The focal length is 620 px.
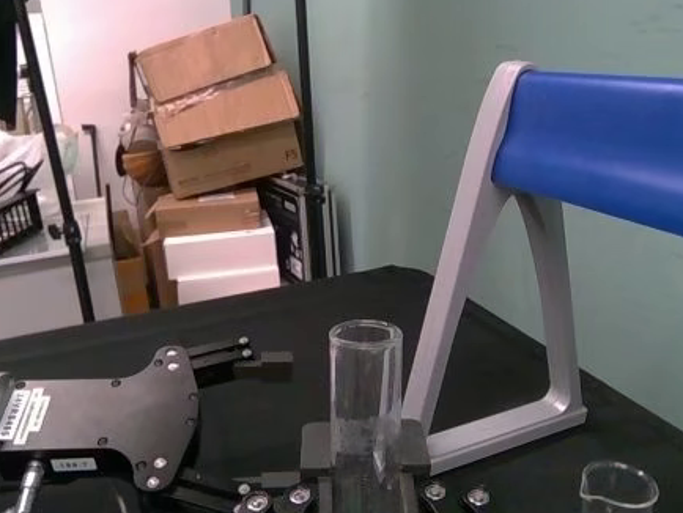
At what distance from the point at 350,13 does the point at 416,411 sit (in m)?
1.268

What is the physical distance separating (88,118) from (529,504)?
2.458 meters

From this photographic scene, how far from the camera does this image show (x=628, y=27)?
766 mm

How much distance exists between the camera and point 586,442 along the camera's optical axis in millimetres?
469

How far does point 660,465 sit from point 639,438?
0.098 feet

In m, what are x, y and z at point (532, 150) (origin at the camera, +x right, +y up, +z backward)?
(0.110, 0.061, -0.356)

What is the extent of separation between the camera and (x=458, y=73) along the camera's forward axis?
1.120 m

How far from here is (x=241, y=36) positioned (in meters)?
1.716

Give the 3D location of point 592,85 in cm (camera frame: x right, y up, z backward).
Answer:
(13.0, 8.9, -31.9)

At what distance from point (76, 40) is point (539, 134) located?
2.443m

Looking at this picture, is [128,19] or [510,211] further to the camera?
[128,19]

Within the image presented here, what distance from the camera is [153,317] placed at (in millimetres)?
701

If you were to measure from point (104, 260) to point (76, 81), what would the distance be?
4.994 ft

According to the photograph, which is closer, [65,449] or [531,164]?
[65,449]

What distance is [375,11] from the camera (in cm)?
135.9

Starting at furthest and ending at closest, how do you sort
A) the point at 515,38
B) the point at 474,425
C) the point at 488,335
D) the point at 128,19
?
the point at 128,19
the point at 515,38
the point at 488,335
the point at 474,425

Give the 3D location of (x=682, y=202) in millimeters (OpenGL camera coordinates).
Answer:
(150, 24, -274)

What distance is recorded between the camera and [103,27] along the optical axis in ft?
7.799

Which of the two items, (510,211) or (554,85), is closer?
(554,85)

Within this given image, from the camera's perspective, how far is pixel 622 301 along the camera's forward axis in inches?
34.21

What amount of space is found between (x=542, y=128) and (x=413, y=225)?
3.438 feet

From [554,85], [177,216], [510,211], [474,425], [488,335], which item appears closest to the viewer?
[554,85]

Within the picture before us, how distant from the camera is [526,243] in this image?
1.049m
